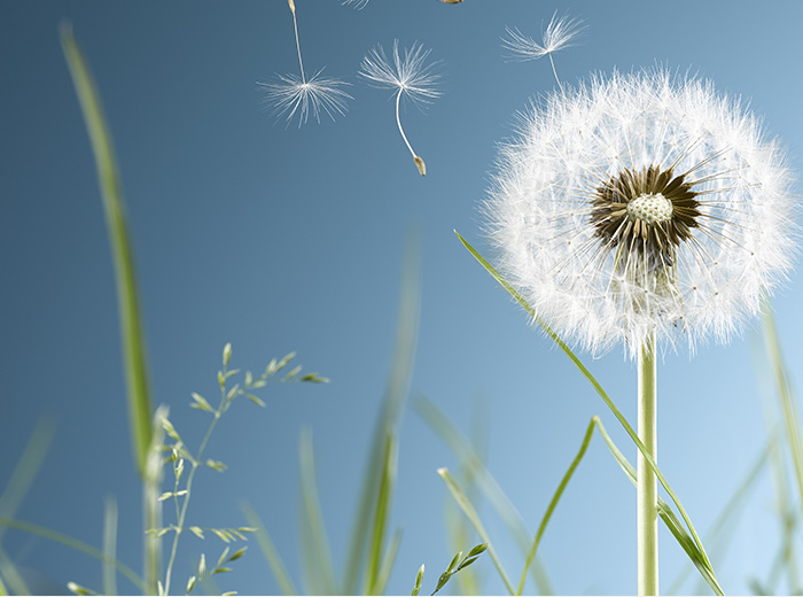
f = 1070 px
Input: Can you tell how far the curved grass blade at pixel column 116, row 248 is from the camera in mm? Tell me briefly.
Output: I'd say 180 mm.
